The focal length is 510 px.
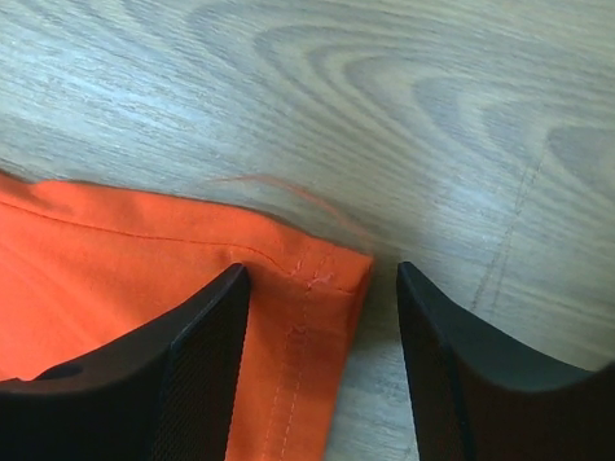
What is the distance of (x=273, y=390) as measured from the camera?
161 mm

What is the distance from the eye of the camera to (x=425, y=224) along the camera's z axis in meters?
0.150

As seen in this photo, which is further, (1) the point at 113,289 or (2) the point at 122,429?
(1) the point at 113,289

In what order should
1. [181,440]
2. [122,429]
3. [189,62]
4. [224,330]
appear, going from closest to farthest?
[122,429]
[181,440]
[224,330]
[189,62]

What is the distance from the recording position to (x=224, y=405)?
0.404ft

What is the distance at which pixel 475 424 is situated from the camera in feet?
0.220

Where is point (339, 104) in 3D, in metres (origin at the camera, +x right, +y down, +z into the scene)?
(0.009, -0.036, 0.145)

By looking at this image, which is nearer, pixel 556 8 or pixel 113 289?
pixel 556 8

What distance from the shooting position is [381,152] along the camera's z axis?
147 mm

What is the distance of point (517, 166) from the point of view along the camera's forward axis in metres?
0.145

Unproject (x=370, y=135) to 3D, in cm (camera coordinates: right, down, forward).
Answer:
(1.8, -2.8, 14.6)

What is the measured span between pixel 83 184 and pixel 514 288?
0.435 feet

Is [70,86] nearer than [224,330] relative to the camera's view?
No

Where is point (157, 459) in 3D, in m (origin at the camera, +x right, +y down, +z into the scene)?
(-0.023, 0.035, 0.080)

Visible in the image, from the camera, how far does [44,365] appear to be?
0.539 ft

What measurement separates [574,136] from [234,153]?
0.099 meters

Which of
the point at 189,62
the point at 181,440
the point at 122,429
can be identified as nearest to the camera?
the point at 122,429

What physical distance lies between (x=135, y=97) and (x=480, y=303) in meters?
0.119

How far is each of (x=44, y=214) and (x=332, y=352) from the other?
0.095 m

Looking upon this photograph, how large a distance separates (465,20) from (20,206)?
140mm

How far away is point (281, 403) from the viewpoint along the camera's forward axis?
16.2cm

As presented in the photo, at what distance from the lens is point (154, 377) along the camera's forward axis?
0.079 m

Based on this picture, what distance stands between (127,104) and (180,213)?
3.5cm
